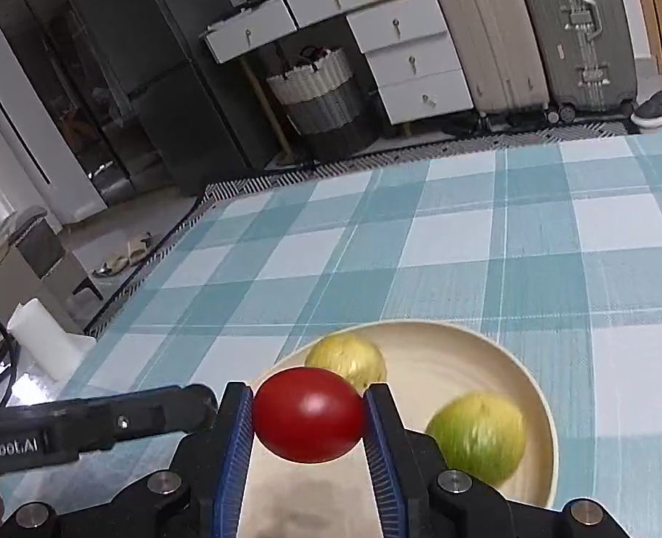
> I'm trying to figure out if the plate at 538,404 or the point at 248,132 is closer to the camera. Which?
The plate at 538,404.
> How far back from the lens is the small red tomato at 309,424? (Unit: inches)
Roughly 4.3 inches from the viewpoint.
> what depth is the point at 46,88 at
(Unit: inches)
Roughly 90.2 inches from the viewpoint.
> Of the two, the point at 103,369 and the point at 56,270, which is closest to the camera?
The closer one is the point at 103,369.
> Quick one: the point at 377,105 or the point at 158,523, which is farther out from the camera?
The point at 377,105 is further.
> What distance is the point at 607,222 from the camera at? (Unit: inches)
12.1 inches from the camera.
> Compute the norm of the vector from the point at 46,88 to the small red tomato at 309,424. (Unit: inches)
~121.7 inches
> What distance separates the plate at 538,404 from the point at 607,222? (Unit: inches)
It comes to 7.7 inches.
